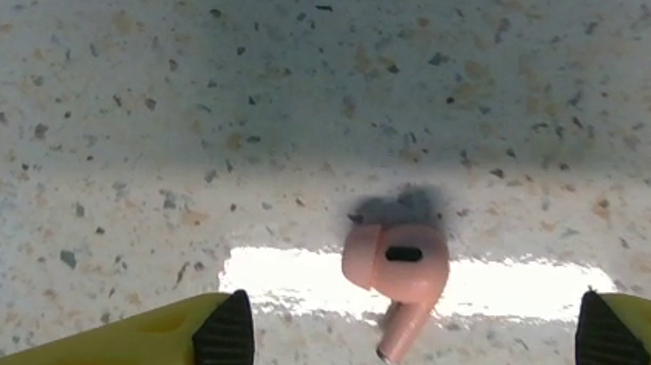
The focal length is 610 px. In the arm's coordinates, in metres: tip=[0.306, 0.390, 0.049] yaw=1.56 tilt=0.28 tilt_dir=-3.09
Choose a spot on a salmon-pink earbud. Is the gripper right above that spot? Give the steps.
Salmon-pink earbud: pixel (399, 262)
Where the gripper would land: (414, 260)
Gap right in the image: about -0.003 m
Gap up in the image: about -0.001 m
Image right, in the arm's axes = (cos(yaw), sin(yaw)) = (cos(1.56), sin(1.56)) = (0.011, 1.000)
Image up, in the arm's axes = (-sin(yaw), cos(yaw)) = (-1.000, 0.011)
Move = gap right * image right + gap up * image up = -0.003 * (0.011, 1.000) + (-0.001) * (-1.000, 0.011) = (0.001, -0.003) m
Target = tip + move = (0.306, 0.390) + (0.001, -0.003) = (0.307, 0.387) m
Distance to move = sqrt(0.001^2 + (-0.003)^2) = 0.003 m
Lined up (within 0.02 m)? 0.003 < 0.02, so yes
